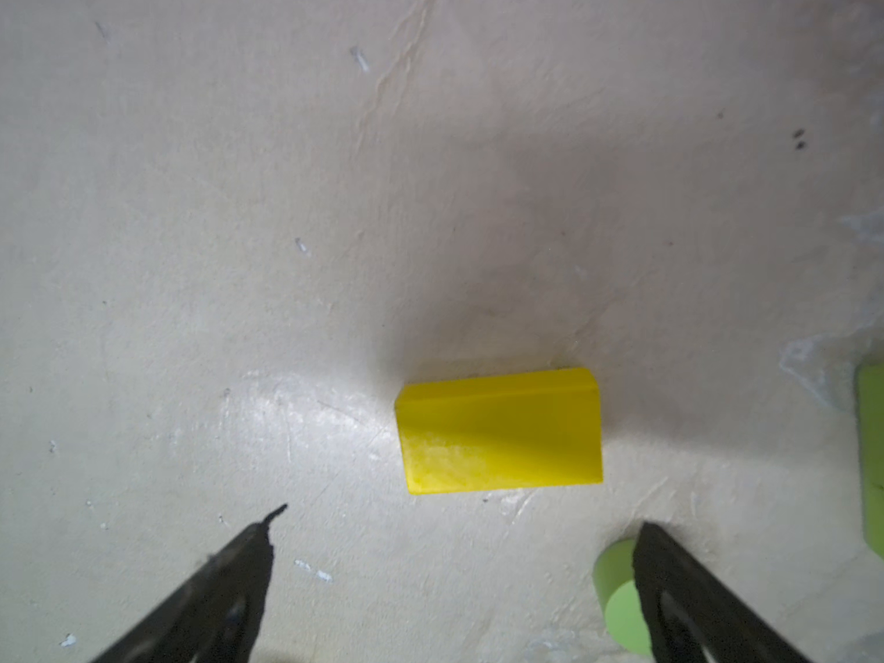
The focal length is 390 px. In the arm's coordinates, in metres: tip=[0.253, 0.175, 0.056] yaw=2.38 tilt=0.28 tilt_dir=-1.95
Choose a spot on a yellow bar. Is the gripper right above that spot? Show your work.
Yellow bar: pixel (499, 431)
Spot straight below the gripper: (458, 484)
Error right in the image: about 0.012 m
Error up in the image: about 0.017 m
Image right, in the arm's axes = (cos(yaw), sin(yaw)) = (cos(2.38), sin(2.38)) = (-0.724, 0.690)
Image up, in the arm's axes = (-sin(yaw), cos(yaw)) = (-0.690, -0.724)
Move = error right * image right + error up * image up = 0.012 * (-0.724, 0.690) + 0.017 * (-0.690, -0.724) = (-0.020, -0.004) m
Goal = tip + move = (0.253, 0.175) + (-0.020, -0.004) = (0.233, 0.171) m
Length of the move = sqrt((-0.020)^2 + (-0.004)^2) = 0.02040 m
Lined up (within 0.02 m)? 0.02040 >= 0.02, so no
